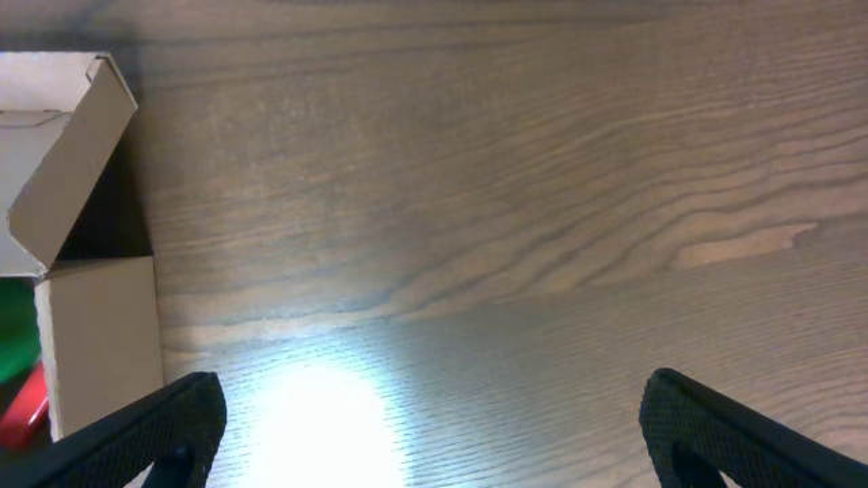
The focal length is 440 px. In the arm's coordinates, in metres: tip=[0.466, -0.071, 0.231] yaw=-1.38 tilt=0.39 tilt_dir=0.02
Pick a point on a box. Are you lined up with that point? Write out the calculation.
Box: pixel (46, 115)
Spot straight below the gripper: (409, 272)
Gap right in the picture ≈ -0.254 m
Gap up in the picture ≈ 0.110 m
Picture right, in the arm's axes = (cos(yaw), sin(yaw)) = (cos(-1.38), sin(-1.38)) = (0.190, -0.982)
Picture up, in the arm's axes = (-sin(yaw), cos(yaw)) = (0.982, 0.190)
Move = gap right × picture right + gap up × picture up = -0.254 × (0.190, -0.982) + 0.110 × (0.982, 0.190) = (0.060, 0.270) m
Target = tip + move = (0.466, -0.071) + (0.060, 0.270) = (0.526, 0.199) m
Length of the move = √(0.060² + 0.270²) = 0.277 m
Lined up (within 0.02 m)? 0.277 ≥ 0.02, so no
